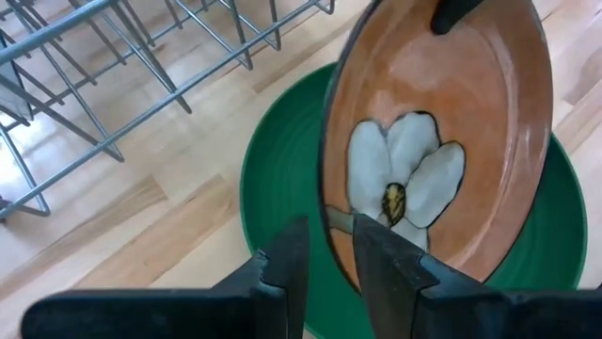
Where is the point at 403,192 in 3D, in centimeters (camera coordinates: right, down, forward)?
(5.8, 1.2, 17.9)

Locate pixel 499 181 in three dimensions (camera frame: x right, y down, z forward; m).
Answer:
(0.132, 0.006, 0.204)

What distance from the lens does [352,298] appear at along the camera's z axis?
227 millimetres

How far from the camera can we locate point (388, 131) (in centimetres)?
16.7

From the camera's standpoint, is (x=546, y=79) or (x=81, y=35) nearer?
(x=546, y=79)

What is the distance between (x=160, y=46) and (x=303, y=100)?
0.630ft

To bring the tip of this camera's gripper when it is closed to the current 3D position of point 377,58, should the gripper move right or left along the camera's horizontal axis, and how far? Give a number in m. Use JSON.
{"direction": "right", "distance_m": 0.027}

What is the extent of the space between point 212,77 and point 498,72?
0.26 metres

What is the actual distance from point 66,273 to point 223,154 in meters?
0.16

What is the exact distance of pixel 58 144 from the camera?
0.983 feet

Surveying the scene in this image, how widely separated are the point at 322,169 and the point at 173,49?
0.952 ft

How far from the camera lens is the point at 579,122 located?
0.28m

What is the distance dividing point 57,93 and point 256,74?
213 mm

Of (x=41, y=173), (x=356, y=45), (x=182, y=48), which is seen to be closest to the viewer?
(x=356, y=45)

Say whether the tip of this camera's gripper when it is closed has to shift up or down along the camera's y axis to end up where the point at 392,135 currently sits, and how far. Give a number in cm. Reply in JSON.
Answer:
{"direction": "up", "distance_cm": 4.0}

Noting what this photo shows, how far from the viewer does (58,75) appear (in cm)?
33.1

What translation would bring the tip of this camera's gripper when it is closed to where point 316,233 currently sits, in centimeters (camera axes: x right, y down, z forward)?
(0.0, 3.0, 13.5)

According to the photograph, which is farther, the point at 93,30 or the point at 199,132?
the point at 93,30

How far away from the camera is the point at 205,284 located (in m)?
0.24

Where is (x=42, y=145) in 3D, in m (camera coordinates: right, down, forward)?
(-0.260, -0.027, 0.300)

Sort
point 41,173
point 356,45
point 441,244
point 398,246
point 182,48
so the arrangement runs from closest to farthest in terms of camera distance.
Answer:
point 398,246, point 356,45, point 441,244, point 41,173, point 182,48

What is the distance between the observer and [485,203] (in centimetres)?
20.3

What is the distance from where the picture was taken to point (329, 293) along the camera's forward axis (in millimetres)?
226

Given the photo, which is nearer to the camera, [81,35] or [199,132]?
[199,132]

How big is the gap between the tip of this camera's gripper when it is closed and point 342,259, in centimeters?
3.9

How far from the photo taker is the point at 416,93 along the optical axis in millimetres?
174
